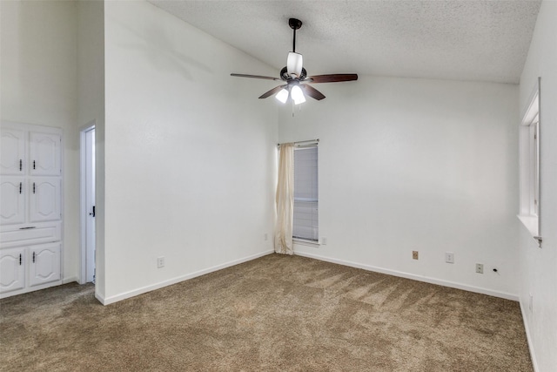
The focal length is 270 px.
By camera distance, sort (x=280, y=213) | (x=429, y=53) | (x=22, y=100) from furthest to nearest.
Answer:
(x=280, y=213) → (x=22, y=100) → (x=429, y=53)

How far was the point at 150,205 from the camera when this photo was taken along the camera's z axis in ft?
10.5

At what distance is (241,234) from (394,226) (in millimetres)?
2248

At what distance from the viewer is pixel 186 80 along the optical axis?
3.55 meters

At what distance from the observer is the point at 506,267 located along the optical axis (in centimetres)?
301

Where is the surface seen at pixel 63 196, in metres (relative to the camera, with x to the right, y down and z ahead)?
(-2.71, 0.13, 3.47)

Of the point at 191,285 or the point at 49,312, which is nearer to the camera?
the point at 49,312

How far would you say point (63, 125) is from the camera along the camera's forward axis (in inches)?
135

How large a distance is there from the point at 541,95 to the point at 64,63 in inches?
186

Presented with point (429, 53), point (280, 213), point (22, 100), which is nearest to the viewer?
point (429, 53)

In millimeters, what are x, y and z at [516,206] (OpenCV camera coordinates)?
(2536, 223, 2926)

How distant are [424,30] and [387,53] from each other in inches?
28.3

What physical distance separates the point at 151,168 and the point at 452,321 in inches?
136

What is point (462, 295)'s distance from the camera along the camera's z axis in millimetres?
3074

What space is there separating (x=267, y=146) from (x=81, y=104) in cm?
266

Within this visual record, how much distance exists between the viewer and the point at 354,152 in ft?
13.3

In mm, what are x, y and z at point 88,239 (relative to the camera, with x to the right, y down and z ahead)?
(-2482, 693, 3584)

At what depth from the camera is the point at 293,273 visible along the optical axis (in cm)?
378

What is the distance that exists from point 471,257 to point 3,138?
5.44m

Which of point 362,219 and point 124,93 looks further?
point 362,219

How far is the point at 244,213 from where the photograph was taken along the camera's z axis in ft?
14.4

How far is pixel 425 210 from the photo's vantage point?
3496 mm
